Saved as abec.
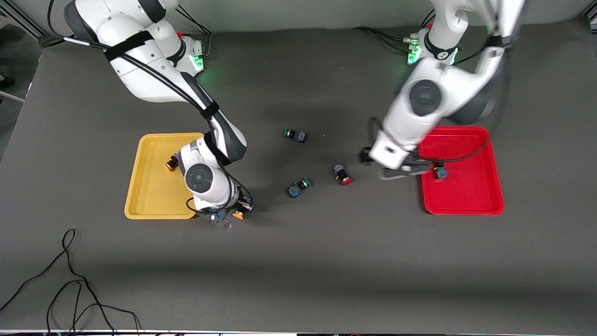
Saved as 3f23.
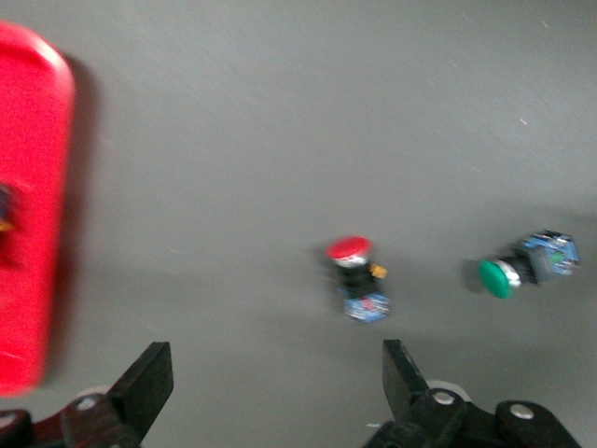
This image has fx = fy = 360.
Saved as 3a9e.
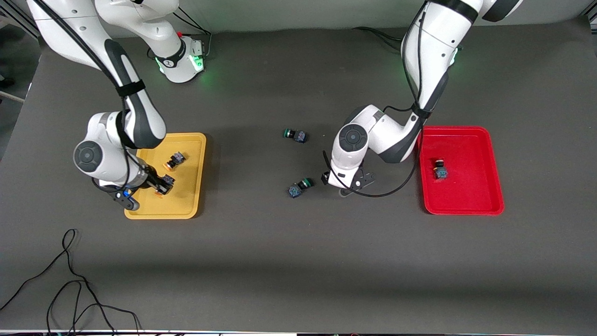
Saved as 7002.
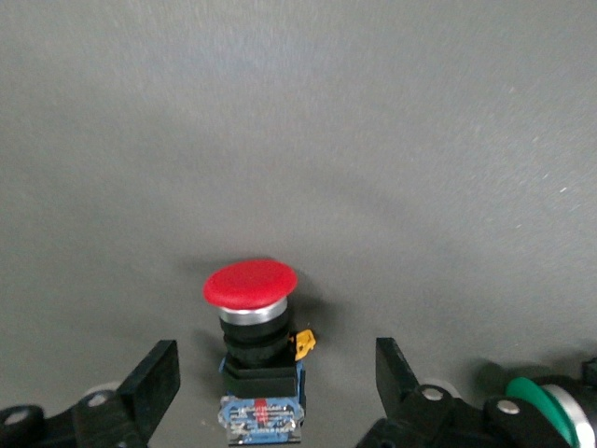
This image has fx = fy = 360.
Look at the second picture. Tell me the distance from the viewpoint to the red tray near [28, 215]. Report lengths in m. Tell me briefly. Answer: Looks like 0.337 m.
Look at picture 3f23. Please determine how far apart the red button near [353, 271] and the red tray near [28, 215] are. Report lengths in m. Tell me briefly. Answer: Around 0.308 m, point to point.
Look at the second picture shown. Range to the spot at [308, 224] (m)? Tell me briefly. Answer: That's 0.344 m.
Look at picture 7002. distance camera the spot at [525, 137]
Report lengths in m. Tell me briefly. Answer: 0.145 m or so.
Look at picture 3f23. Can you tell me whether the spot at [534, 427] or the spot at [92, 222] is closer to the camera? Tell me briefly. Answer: The spot at [534, 427], it seems.
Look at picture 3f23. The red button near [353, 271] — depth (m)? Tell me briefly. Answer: Approximately 0.327 m.
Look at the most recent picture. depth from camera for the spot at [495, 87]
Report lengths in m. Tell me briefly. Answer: About 0.142 m.
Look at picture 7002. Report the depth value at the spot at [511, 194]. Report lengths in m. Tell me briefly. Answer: Approximately 0.150 m.
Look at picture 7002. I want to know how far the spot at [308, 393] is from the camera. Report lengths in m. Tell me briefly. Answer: Roughly 0.174 m.
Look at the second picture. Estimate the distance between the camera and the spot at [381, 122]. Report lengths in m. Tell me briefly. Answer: That's 0.326 m.
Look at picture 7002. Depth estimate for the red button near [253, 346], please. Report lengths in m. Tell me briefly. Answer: The red button near [253, 346] sits about 0.140 m away.
